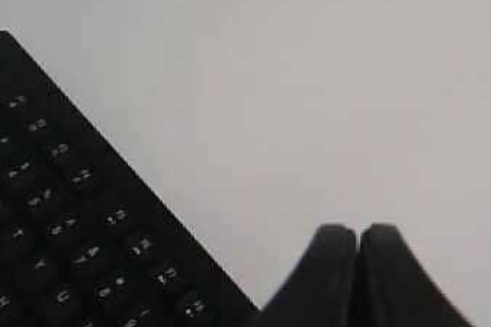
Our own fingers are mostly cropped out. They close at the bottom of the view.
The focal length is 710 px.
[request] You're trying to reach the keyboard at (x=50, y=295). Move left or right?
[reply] Left!
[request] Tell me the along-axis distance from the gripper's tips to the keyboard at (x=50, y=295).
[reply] Around 15.0 cm to go.
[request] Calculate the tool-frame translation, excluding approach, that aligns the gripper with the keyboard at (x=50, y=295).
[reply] Move the gripper 12.1 cm left and 9.8 cm down.
